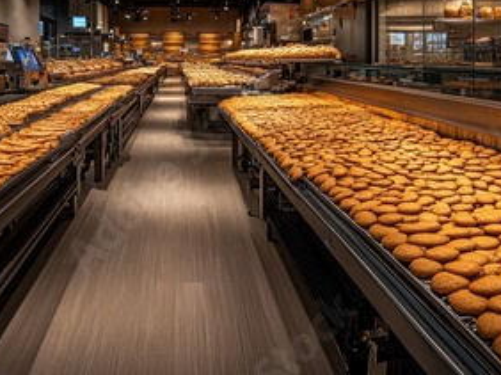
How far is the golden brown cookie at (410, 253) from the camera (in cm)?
172.8
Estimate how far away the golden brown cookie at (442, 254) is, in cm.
167.9
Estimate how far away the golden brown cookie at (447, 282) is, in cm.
151.6
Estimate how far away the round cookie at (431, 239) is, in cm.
179.3
